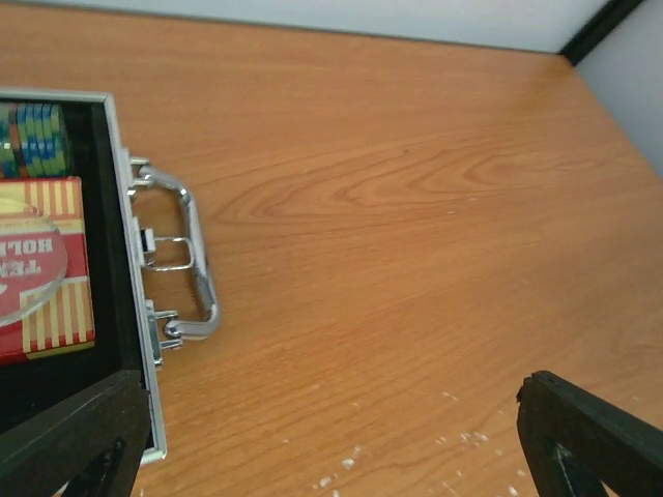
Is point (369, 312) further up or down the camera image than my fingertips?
In the camera image, point (369, 312) appears further up.

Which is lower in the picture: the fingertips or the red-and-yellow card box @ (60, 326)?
In the picture, the fingertips appear lower than the red-and-yellow card box @ (60, 326).

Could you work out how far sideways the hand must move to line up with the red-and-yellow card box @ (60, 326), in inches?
Should be 5 inches to the left.

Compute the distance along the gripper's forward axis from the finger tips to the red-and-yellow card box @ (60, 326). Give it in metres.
About 0.07 metres along the axis.

